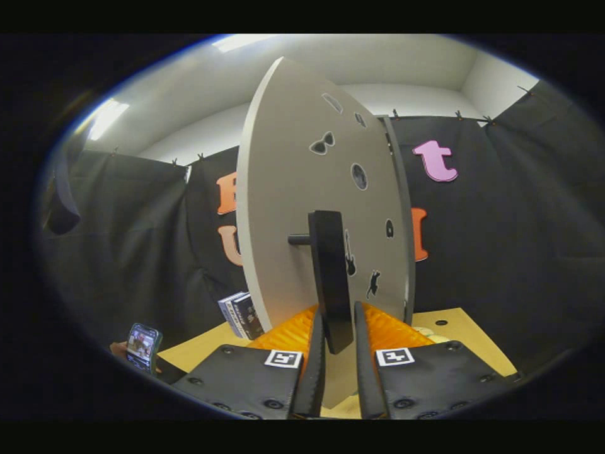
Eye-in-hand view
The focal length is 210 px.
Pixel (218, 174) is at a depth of 1178 mm.
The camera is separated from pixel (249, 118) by 129 mm.
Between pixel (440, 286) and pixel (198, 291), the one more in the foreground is pixel (440, 286).
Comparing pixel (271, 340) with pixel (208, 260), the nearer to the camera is pixel (271, 340).
